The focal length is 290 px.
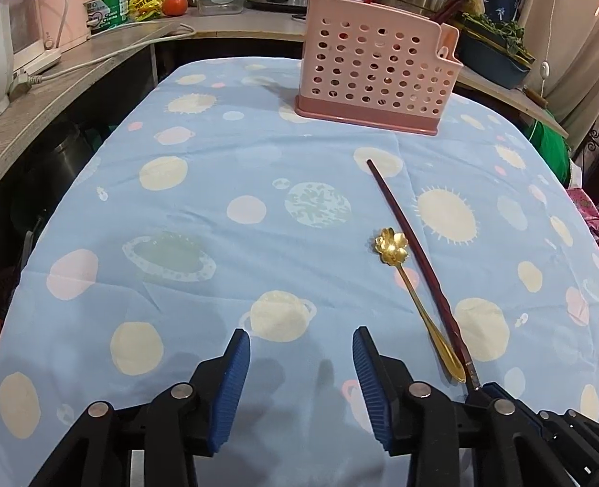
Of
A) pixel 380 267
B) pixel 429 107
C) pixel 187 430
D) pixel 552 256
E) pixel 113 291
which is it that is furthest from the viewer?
pixel 429 107

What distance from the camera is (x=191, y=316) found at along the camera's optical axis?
0.164m

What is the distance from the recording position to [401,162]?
0.280 m

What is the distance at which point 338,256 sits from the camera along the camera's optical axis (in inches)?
7.98

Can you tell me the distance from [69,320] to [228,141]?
0.698 feet

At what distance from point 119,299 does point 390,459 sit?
7.53 inches

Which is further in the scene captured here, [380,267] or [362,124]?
[362,124]

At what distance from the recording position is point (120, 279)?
17.1 cm

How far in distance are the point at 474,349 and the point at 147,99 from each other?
1.523 ft

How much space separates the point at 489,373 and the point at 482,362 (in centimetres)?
1.0

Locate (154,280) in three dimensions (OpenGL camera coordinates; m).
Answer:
(-0.095, -0.023, -0.174)

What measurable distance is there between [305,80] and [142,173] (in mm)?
197

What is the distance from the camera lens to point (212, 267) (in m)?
0.186

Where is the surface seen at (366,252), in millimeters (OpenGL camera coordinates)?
(48, -6, -208)

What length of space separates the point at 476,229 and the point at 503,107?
661 mm

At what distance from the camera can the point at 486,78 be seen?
0.596 meters

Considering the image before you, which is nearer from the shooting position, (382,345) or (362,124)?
(382,345)

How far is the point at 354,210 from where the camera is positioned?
232 millimetres

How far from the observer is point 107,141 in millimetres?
268

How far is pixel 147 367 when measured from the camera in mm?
140

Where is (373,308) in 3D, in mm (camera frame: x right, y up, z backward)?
(47, -41, -181)

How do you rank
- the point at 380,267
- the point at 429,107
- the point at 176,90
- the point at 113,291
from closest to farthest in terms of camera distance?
the point at 113,291 → the point at 380,267 → the point at 429,107 → the point at 176,90

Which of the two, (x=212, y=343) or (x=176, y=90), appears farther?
(x=176, y=90)
